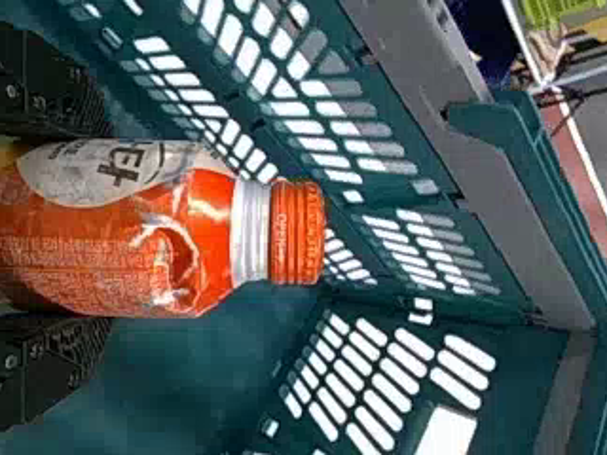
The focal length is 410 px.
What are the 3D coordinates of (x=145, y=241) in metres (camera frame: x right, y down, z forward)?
(-0.051, 0.005, 0.127)

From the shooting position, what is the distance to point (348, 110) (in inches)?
8.26

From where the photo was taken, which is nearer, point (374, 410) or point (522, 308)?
point (522, 308)

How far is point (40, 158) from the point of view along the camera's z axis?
0.445 ft

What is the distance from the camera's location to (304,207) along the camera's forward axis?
14.7cm

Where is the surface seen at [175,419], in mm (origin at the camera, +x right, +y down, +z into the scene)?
(-103, 155, 321)

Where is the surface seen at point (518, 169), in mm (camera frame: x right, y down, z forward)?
(93, -25, 187)

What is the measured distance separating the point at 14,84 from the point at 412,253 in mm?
243

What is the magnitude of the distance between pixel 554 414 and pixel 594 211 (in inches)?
142.56

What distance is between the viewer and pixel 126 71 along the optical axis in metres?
0.289

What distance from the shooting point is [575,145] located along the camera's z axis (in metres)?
3.079

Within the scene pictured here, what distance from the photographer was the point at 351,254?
336 mm

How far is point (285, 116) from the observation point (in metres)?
0.238

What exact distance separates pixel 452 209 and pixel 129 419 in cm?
27.0

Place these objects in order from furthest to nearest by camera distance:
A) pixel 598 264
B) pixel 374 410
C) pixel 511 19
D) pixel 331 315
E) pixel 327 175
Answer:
pixel 511 19
pixel 331 315
pixel 374 410
pixel 327 175
pixel 598 264

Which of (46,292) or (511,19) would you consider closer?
(46,292)

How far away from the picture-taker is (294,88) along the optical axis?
0.215 metres

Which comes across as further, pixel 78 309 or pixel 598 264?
pixel 598 264

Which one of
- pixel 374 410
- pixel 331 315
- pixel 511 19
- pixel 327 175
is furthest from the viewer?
pixel 511 19

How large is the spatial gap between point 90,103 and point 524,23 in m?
1.684

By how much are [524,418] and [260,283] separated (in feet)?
0.725

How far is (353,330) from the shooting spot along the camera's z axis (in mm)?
364

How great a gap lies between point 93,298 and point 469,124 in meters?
0.163
